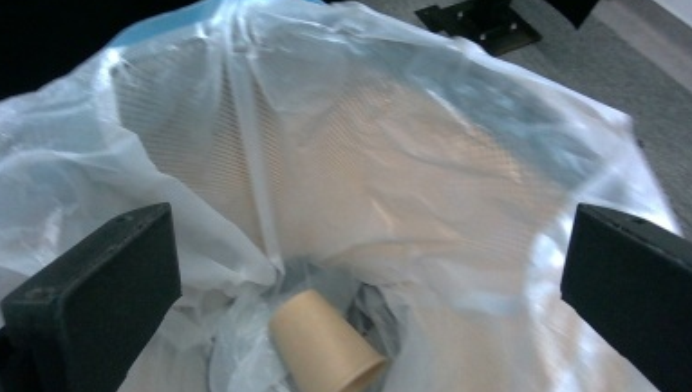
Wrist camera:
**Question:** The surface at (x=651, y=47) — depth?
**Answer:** The camera is 144.1 centimetres from the surface at (x=651, y=47).

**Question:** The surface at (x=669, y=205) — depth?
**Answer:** The camera is 113.1 centimetres from the surface at (x=669, y=205).

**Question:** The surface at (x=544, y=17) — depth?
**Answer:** The camera is 152.7 centimetres from the surface at (x=544, y=17).

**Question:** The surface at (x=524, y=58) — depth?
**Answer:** The camera is 141.9 centimetres from the surface at (x=524, y=58).

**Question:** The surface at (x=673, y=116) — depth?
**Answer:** The camera is 128.7 centimetres from the surface at (x=673, y=116).

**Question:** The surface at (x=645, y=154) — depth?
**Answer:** The camera is 121.4 centimetres from the surface at (x=645, y=154).

